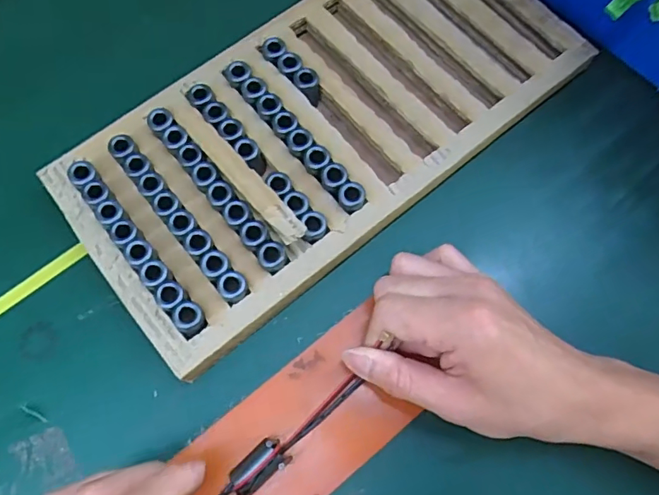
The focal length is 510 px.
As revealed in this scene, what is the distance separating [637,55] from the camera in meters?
0.370

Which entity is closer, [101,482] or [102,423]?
[101,482]

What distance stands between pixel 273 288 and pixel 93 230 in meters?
0.127

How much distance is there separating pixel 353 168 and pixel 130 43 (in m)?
0.302

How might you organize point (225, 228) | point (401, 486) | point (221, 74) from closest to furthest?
point (401, 486), point (225, 228), point (221, 74)

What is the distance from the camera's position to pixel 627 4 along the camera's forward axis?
0.307 m

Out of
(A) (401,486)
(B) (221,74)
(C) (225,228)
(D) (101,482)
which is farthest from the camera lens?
(B) (221,74)

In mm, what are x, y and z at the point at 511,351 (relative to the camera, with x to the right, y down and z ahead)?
(89, 51, 247)

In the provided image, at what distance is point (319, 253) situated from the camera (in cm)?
31.7

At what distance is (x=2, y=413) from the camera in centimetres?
31.3

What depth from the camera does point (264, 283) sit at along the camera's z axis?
312 millimetres

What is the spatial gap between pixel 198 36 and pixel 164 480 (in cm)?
43.7

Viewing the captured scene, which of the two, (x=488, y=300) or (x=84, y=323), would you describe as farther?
(x=84, y=323)

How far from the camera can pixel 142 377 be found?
31.9cm

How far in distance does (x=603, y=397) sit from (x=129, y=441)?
0.269 m

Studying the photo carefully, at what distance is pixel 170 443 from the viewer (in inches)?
12.20

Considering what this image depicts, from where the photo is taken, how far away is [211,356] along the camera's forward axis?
301mm

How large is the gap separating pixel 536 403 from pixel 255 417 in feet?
0.510

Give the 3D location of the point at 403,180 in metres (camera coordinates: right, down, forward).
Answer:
(0.048, -0.044, 0.331)

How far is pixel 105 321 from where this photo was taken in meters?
0.332

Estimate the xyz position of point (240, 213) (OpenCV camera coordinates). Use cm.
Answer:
(-5.6, -2.2, 31.9)

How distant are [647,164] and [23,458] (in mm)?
452

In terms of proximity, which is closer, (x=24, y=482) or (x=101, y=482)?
(x=101, y=482)
